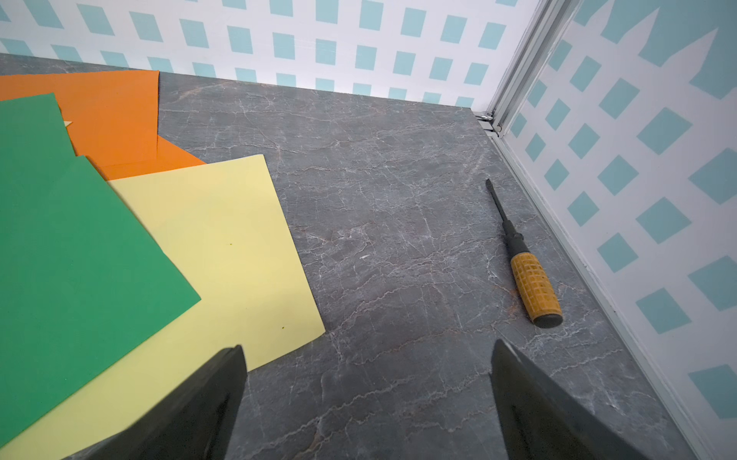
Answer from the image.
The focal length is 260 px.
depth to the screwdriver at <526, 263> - 22.0 centimetres
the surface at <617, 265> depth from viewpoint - 26.7 centimetres
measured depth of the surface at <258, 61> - 40.0 centimetres
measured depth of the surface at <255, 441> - 13.5 centimetres
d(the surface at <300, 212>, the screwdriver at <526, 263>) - 20.2 centimetres
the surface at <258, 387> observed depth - 14.9 centimetres
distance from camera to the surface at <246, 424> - 13.8 centimetres
